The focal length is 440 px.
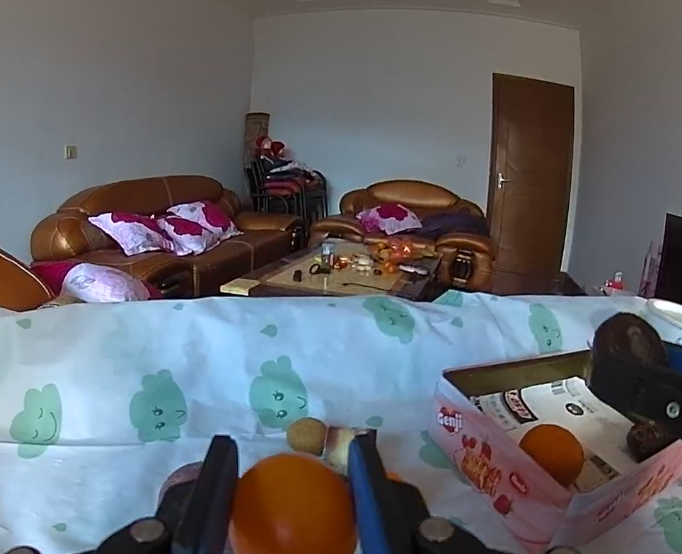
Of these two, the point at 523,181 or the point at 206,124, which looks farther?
the point at 523,181

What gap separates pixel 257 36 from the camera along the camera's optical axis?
4.374 m

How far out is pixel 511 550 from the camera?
0.192 metres

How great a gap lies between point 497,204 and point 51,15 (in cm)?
422.3

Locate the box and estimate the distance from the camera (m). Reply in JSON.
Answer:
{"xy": [551, 492], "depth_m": 0.184}

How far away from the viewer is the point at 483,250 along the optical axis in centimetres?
337.8

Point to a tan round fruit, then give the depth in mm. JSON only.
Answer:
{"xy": [305, 436], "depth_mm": 263}

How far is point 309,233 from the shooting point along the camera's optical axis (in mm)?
3959

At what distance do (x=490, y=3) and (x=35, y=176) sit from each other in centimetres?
422.1

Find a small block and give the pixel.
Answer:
(340,446)

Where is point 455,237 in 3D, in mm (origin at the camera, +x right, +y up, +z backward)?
(932, 337, -3450)

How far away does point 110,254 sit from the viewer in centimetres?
208.6

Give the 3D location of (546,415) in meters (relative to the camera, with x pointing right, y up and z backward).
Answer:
(0.180, -0.112, -0.329)

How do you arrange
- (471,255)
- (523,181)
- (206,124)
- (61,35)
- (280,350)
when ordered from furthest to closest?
(523,181) > (206,124) > (471,255) > (61,35) > (280,350)

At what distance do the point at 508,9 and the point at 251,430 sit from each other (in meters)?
4.748

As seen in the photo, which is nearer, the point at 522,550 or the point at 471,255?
the point at 522,550

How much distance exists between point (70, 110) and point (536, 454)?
302.0cm

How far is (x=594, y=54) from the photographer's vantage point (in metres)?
3.332

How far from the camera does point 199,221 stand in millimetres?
2885

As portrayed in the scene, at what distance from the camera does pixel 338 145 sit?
14.655ft
